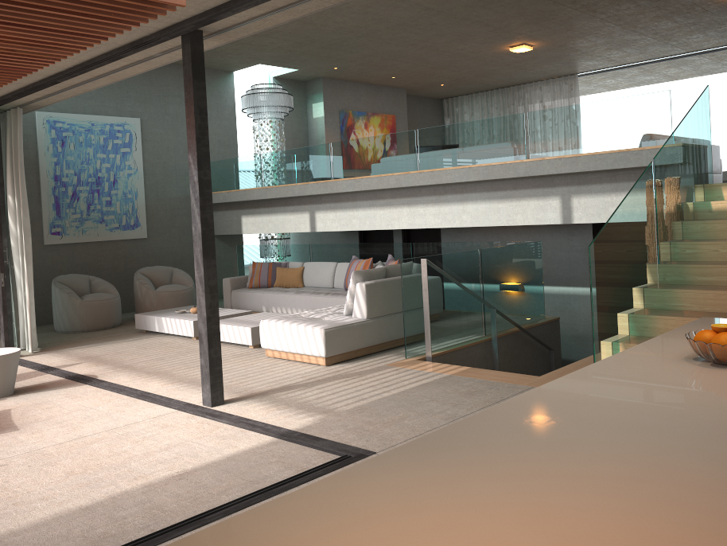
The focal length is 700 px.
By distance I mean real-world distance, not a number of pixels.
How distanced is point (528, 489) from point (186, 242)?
39.0ft

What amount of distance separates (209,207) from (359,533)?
455 centimetres

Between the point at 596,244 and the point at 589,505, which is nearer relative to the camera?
the point at 589,505

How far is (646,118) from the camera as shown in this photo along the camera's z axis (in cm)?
721

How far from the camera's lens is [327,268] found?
405 inches

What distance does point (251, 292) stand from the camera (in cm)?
1037

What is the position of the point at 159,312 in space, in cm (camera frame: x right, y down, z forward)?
(-279, 53, 973)

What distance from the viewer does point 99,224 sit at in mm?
11484

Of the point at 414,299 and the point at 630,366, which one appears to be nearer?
the point at 630,366

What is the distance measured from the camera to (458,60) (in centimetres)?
1327

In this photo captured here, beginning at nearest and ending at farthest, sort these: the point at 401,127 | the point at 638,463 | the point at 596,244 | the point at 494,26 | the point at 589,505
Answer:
the point at 589,505
the point at 638,463
the point at 596,244
the point at 494,26
the point at 401,127

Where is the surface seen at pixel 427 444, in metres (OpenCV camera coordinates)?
(0.15, 0.40, 1.67)

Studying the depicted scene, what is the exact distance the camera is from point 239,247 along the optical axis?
525 inches

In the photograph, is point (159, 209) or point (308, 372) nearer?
point (308, 372)

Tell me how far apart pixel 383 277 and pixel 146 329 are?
148 inches

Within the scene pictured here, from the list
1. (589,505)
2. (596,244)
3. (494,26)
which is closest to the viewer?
(589,505)

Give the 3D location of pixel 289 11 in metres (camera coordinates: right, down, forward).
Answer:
(-0.54, -1.91, 5.03)

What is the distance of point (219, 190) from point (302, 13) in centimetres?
780

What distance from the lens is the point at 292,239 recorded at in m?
14.0

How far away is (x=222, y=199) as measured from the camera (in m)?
12.2

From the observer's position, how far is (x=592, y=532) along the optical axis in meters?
1.18

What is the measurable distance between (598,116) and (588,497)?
694 cm

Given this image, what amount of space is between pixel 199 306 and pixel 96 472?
158cm
